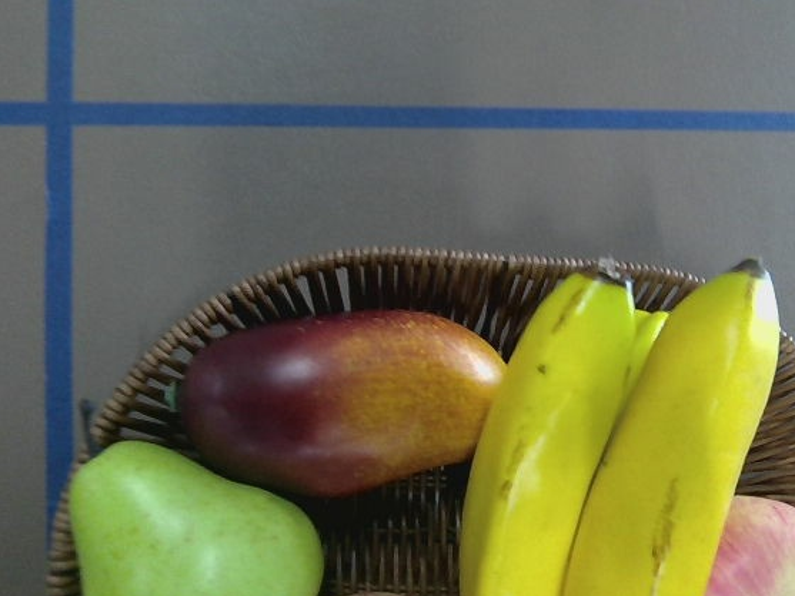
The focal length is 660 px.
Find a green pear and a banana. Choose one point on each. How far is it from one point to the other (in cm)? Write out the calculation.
Green pear: pixel (203, 565), depth ≈ 19.4 cm
Banana: pixel (665, 479), depth ≈ 19.5 cm
Gap in the image plane ≈ 13.9 cm
Depth gap = 19.5 − 19.4 = 0.1 cm
Total distance = √(gap in the image plane² + depth gap²) = √(13.9² + 0.1²) = 13.9 cm
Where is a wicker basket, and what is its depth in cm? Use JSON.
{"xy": [390, 536], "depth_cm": 27.2}
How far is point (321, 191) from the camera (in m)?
0.287
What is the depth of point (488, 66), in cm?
30.6
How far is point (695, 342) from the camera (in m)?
0.207
